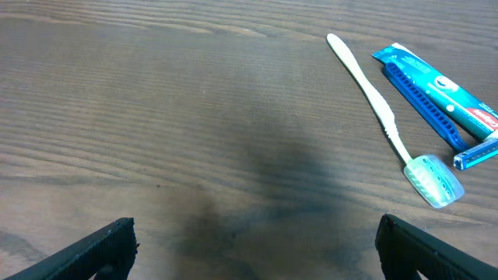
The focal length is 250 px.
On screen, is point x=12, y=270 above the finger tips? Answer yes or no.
no

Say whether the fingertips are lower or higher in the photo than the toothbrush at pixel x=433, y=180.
lower

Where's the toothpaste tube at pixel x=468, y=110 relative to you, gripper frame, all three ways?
177 millimeters to the right, 5 millimeters up and 123 millimeters forward

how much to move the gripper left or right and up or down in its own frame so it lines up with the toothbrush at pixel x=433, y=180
130 millimeters to the right and 31 millimeters down

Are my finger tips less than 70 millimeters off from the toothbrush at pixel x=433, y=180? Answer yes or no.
no

